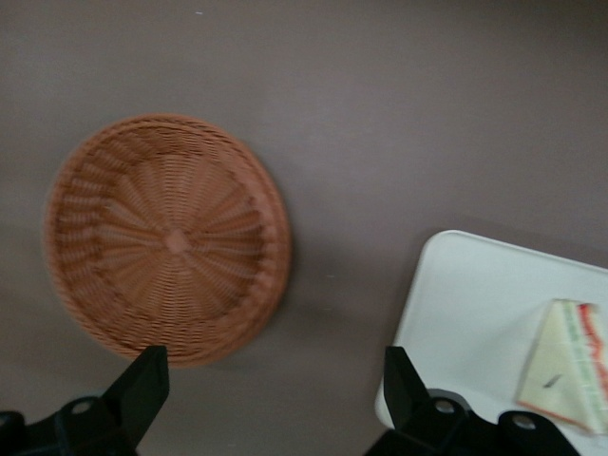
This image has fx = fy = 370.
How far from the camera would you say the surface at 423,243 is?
about 0.448 m
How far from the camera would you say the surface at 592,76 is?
about 0.412 m
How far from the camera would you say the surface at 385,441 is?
about 0.084 m
